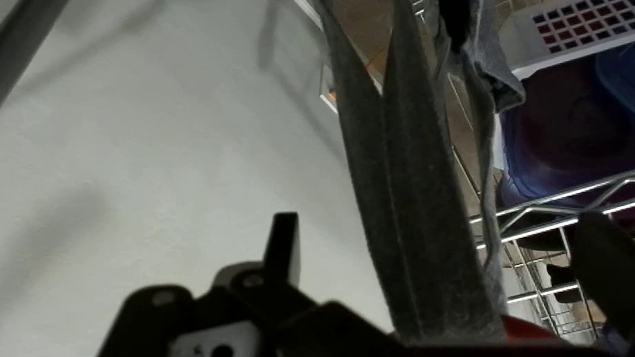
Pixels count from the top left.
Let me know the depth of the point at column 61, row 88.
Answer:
0.554 m
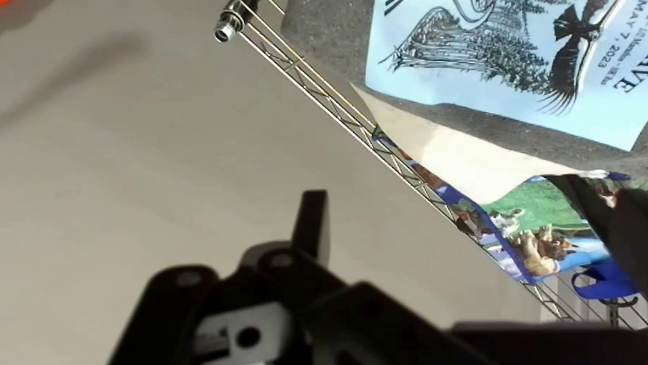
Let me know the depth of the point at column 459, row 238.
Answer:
1.089 m
